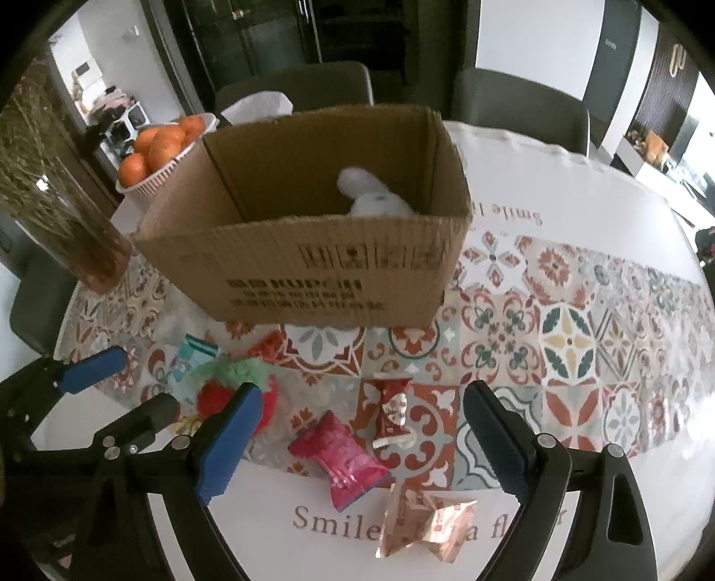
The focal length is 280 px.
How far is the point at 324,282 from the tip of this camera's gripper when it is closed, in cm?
8.0

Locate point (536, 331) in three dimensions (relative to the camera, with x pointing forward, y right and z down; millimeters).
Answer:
(251, 186, 26)

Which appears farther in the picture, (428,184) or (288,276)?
(428,184)

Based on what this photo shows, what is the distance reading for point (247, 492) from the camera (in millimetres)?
205

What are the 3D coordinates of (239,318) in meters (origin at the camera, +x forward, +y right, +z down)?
(0.266, -0.126, 0.012)

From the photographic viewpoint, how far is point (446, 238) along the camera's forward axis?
0.13m

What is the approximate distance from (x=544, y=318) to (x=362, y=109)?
11.00 inches

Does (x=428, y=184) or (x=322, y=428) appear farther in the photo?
(x=428, y=184)

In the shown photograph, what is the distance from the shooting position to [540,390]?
225 millimetres

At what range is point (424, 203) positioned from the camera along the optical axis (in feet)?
0.86

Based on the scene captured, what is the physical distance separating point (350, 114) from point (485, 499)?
0.36m

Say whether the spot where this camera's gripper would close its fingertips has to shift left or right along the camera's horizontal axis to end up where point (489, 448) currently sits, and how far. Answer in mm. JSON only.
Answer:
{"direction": "right", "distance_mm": 44}

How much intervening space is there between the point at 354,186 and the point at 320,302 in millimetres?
122

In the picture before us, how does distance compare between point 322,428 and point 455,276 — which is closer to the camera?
point 322,428

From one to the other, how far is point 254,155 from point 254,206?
7.6cm

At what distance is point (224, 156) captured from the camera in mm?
230

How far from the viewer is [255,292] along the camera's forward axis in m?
0.20

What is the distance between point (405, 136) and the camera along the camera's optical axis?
0.21 metres

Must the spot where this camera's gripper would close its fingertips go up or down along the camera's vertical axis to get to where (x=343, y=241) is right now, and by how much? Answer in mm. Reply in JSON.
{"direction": "up", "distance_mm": 71}

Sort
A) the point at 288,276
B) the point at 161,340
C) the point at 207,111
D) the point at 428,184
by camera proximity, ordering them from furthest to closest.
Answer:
1. the point at 207,111
2. the point at 161,340
3. the point at 428,184
4. the point at 288,276

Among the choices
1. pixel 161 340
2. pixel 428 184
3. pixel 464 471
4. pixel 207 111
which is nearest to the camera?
pixel 464 471

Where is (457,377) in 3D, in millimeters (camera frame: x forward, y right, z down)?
(241, 89, 65)

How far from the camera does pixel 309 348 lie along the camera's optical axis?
0.867 feet

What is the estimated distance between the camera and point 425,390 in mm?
239

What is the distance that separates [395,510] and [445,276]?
187mm

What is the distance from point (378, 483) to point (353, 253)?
18.9cm

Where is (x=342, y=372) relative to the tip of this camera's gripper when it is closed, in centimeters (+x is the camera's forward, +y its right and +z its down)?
(12.3, -1.9, 2.4)
